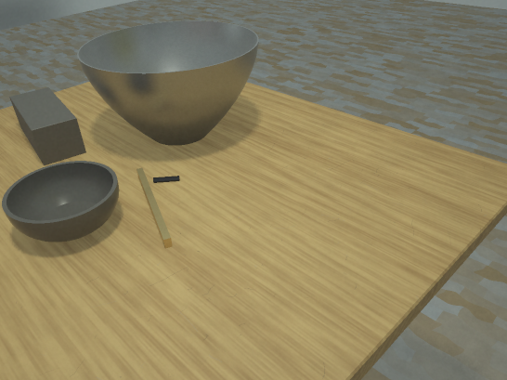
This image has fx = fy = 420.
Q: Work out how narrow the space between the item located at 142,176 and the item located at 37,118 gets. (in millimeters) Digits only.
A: 121
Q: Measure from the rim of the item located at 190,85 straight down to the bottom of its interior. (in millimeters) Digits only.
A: 137
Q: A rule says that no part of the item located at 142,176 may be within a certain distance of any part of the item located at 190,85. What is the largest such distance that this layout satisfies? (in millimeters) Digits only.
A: 60
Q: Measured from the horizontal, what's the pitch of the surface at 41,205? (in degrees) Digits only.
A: 45
